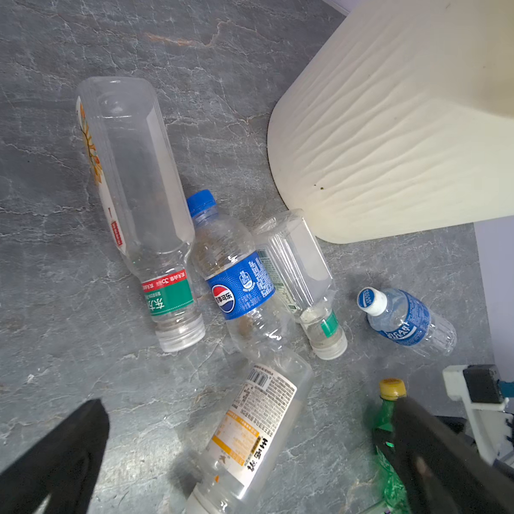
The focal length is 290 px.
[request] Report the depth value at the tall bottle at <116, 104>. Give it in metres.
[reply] 0.22 m.
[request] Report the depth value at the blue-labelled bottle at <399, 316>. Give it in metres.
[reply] 0.37 m.
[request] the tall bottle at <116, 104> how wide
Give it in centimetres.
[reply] It measures about 6 cm.
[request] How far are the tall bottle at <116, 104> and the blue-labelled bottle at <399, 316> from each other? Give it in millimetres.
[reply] approx 374 mm
